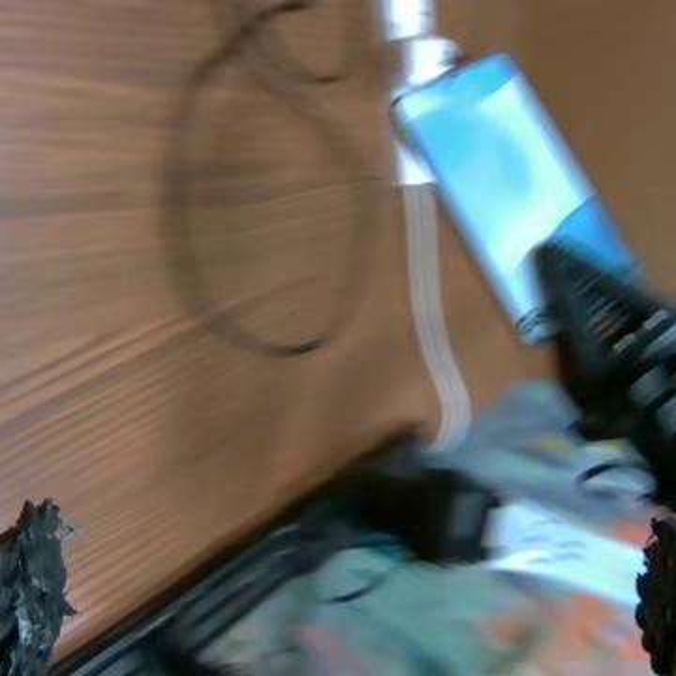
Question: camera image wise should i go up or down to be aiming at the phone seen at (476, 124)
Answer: Up

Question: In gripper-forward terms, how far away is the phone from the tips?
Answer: 28.7 centimeters

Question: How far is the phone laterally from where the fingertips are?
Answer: Right: 6.3 centimeters

